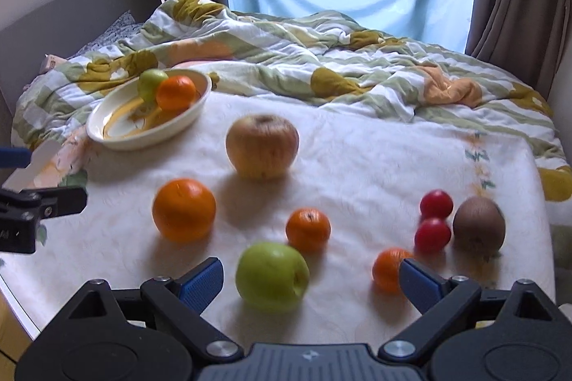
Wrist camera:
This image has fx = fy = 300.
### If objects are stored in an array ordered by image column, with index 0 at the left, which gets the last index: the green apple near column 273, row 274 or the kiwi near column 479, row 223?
the kiwi

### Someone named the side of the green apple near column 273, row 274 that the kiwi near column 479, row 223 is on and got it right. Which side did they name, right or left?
right

